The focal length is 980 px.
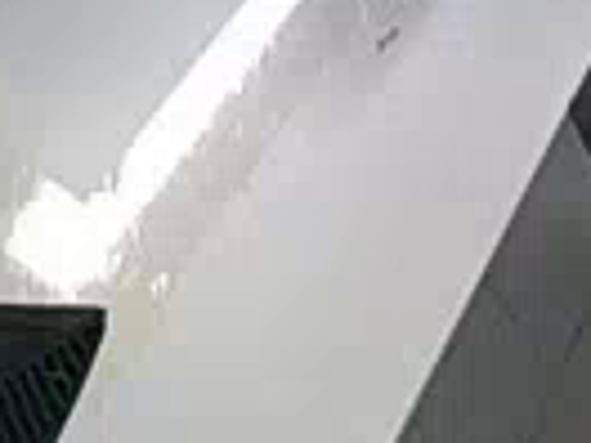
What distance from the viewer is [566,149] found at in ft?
6.429

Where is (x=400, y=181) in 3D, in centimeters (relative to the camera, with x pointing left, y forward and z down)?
(-4.9, 44.7, -1.9)

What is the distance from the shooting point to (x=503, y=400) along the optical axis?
1.912 m

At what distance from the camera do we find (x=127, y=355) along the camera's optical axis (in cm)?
35.9

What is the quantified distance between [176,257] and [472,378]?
1.531 meters

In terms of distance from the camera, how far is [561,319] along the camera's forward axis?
2.029 m

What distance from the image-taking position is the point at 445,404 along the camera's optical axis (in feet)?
5.835

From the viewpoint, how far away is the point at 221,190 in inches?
14.80

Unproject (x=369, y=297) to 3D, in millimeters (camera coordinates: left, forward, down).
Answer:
(-34, 444, 33)

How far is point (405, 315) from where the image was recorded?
46.5cm

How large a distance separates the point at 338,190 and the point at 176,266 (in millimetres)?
85

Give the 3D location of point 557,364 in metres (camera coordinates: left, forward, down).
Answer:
(-0.553, 2.042, 0.301)

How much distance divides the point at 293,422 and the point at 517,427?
1.637 metres

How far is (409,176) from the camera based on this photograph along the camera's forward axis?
0.451 meters

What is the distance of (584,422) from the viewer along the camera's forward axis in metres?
1.965
